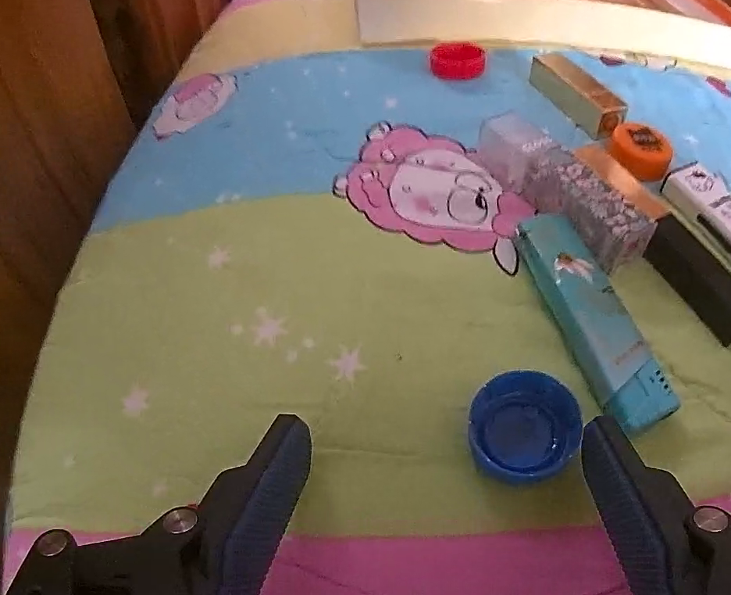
| camera range to the spot at (218,550) (meters) | 0.071 |
| camera range to the spot at (240,498) (meters) | 0.084 |
| d(the blue cap at (522,434), the orange cap at (643,148)) (meters) | 0.138 |
